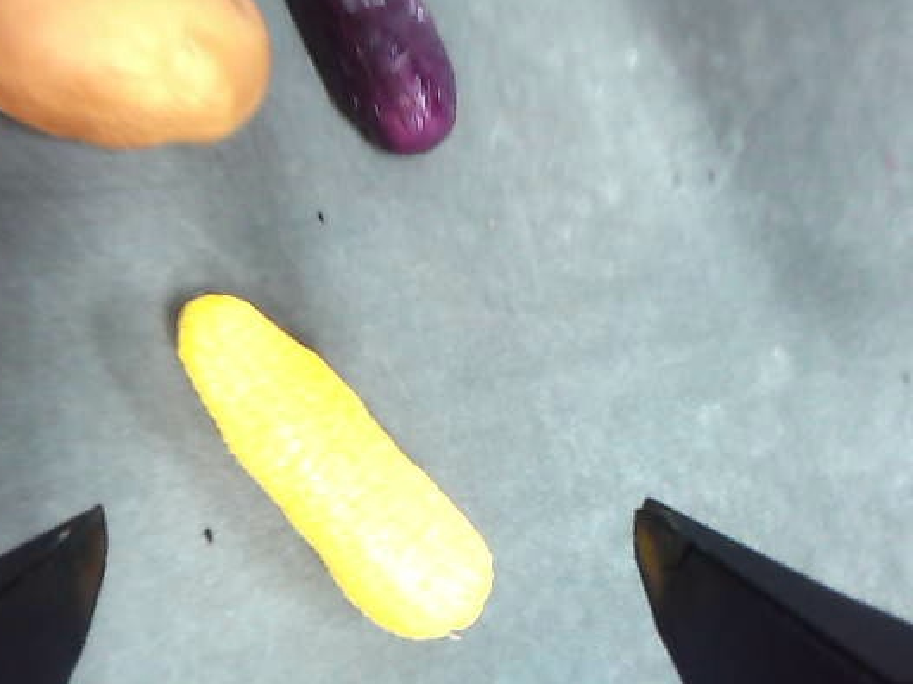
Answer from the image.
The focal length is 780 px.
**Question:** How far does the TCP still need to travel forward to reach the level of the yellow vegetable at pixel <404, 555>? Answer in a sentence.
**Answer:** The axial distance from the jaws to the yellow vegetable at pixel <404, 555> is 3 inches.

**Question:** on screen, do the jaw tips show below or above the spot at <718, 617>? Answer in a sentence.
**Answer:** The jaw tips appear above the spot at <718, 617> in the image.

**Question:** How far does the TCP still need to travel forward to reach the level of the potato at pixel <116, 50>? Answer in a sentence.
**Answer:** The axial distance from the jaws to the potato at pixel <116, 50> is 5 inches.

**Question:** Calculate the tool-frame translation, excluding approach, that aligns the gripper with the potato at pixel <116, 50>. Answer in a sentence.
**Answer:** In gripper coordinates, pointing the fingers straight at the potato at pixel <116, 50> calls for a shift of 3 inches to the left and 3 inches up.

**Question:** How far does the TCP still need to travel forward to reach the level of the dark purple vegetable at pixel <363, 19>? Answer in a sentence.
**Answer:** The axial distance from the jaws to the dark purple vegetable at pixel <363, 19> is 7 inches.

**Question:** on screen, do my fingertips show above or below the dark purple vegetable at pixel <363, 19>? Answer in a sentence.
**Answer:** The fingertips appear below the dark purple vegetable at pixel <363, 19> in the frame.

